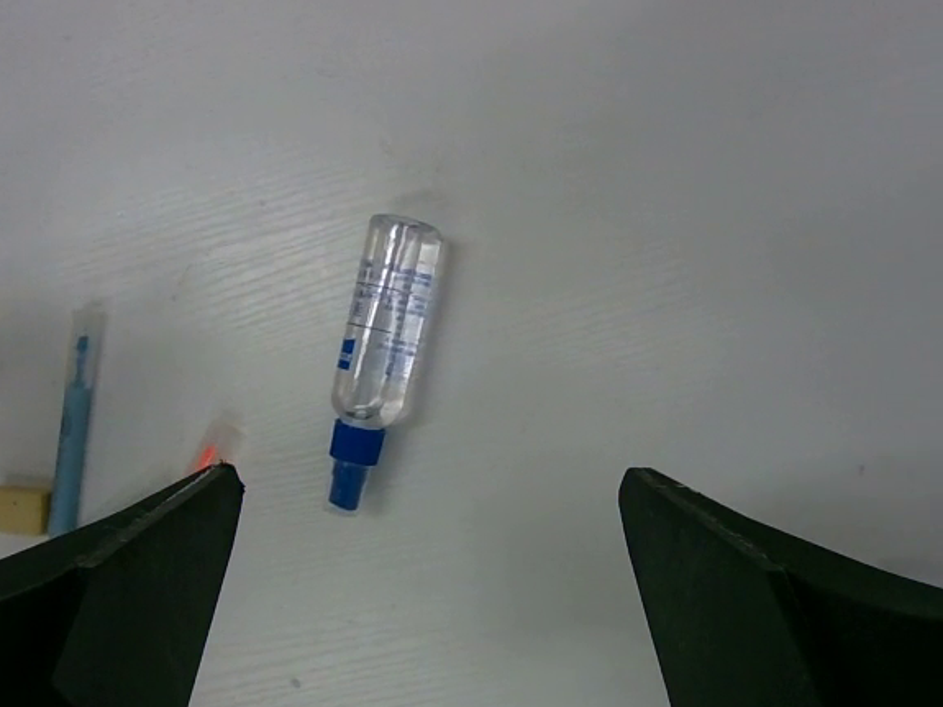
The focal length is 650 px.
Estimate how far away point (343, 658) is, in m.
0.30
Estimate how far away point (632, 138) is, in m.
0.28
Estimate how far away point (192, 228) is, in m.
0.31
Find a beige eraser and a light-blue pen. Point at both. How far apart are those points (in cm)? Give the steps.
Beige eraser: at (13, 509), depth ≈ 32.0 cm
Light-blue pen: at (87, 337), depth ≈ 32.1 cm
Gap across the image ≈ 9.4 cm
Depth gap = 32.1 − 32.0 = 0.1 cm
Total distance = √(gap across the image² + depth gap²) = √(9.4² + 0.1²) = 9.4 cm
